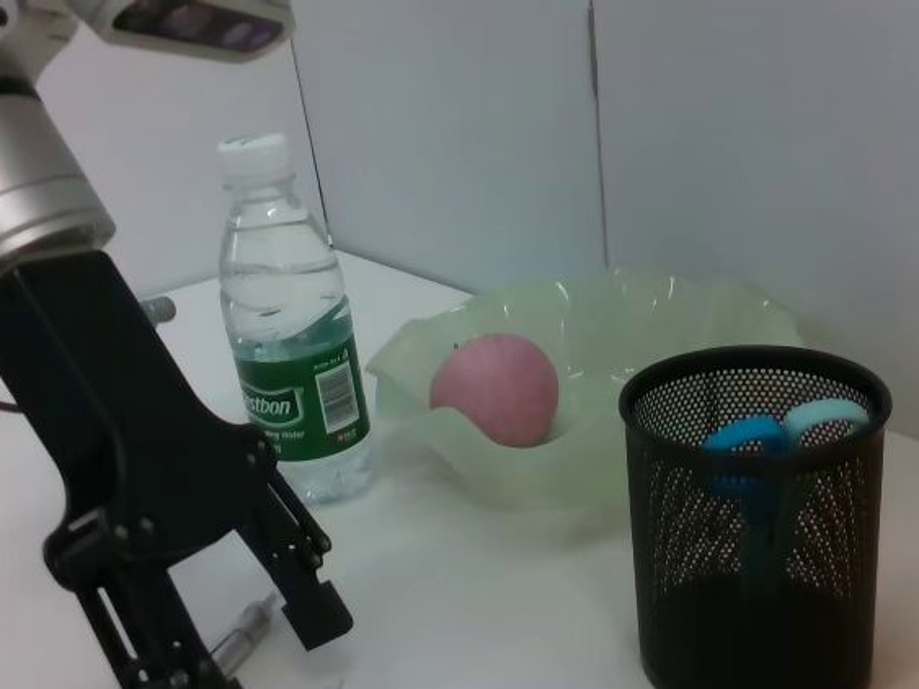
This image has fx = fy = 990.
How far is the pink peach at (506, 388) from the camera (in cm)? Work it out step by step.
Physical size ≈ 6.2 cm
Edge pixels: (449, 358), (556, 414)
Size in pixels = sqrt((556 - 449)^2 + (414 - 358)^2) = 121 px
Distance from the camera = focal length * physical size / size in pixels = 990 * 6.2 / 121 = 50.7 cm
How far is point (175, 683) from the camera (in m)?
0.293
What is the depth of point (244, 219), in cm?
44.8
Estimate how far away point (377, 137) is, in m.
0.815
